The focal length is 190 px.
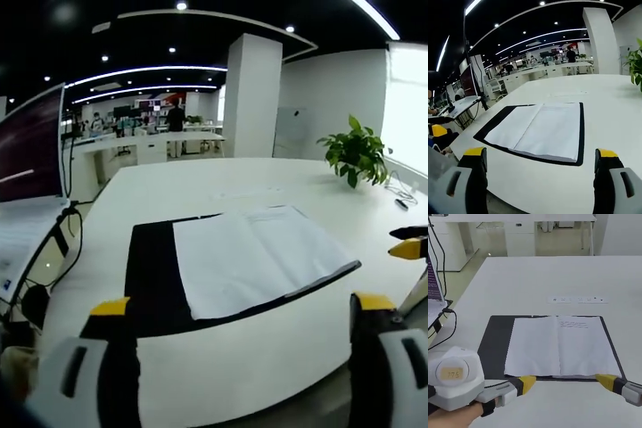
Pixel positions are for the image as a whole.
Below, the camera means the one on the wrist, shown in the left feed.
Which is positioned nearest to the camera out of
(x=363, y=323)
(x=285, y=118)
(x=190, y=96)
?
(x=363, y=323)

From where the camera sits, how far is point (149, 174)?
88.0cm

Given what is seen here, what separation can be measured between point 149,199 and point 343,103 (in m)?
2.989

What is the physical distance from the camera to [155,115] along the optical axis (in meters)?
4.320

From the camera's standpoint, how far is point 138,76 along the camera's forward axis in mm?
4439

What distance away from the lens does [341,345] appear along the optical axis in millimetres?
179

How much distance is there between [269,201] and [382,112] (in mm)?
2420

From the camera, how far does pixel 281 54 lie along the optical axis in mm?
2135

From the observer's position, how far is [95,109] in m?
5.318

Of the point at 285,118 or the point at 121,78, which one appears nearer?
the point at 285,118

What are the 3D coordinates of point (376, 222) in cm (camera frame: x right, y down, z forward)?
(57.1, 3.1, 48.0)

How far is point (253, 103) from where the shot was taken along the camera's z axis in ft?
8.264

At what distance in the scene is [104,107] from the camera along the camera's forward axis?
5381 millimetres

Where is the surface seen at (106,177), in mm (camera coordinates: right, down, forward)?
(-1919, -635, 2886)

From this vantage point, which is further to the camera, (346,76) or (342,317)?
(346,76)

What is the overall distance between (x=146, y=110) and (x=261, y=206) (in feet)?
16.217

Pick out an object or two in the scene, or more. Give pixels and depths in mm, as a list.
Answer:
- potted plant [356, 151]: 675 mm
- folder [154, 285]: 313 mm

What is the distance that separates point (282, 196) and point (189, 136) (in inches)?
91.69
